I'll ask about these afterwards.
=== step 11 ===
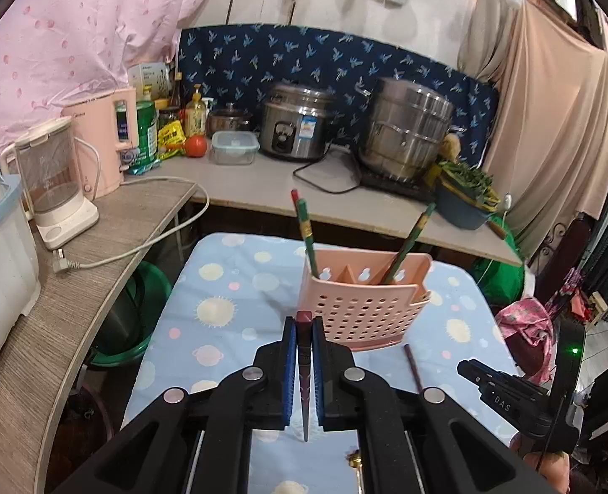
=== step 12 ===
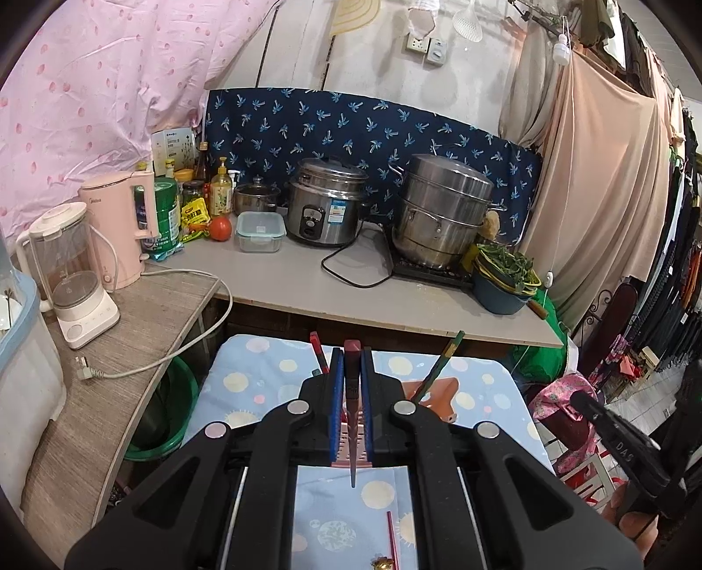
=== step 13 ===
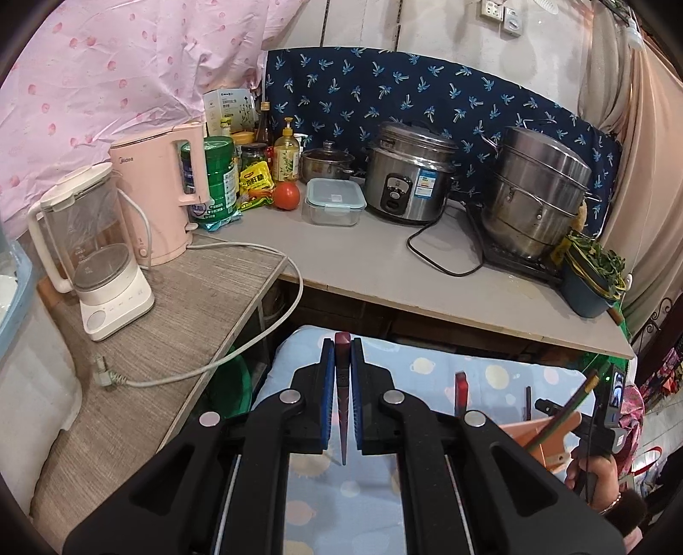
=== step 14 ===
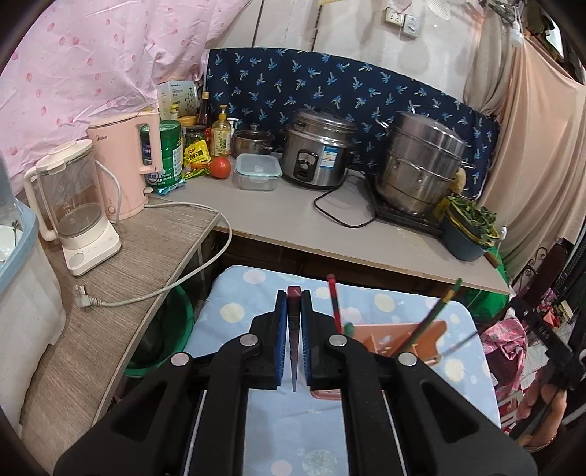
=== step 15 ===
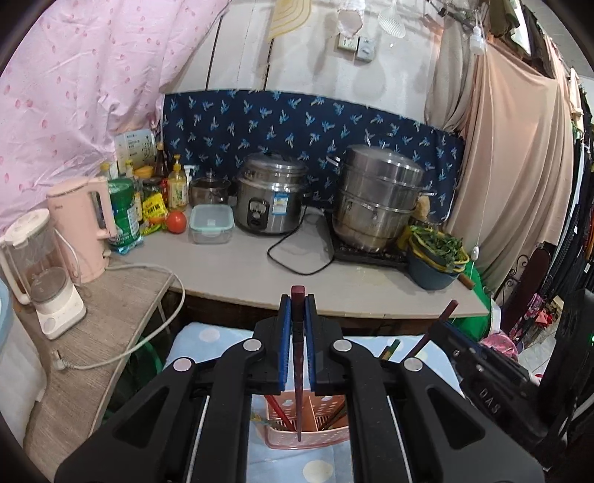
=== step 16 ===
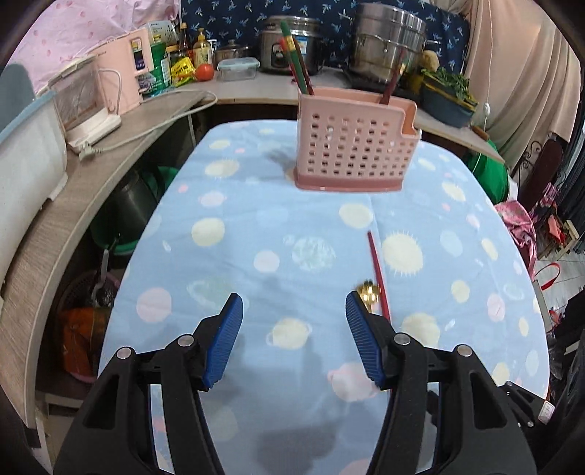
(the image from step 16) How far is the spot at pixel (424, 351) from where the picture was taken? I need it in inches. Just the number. 2.5
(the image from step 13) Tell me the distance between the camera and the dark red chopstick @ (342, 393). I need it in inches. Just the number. 4.8
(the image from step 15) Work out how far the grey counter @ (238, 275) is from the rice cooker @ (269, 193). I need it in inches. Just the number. 11.0
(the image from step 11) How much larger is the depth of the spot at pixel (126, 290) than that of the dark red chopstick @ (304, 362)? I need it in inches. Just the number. 15.7
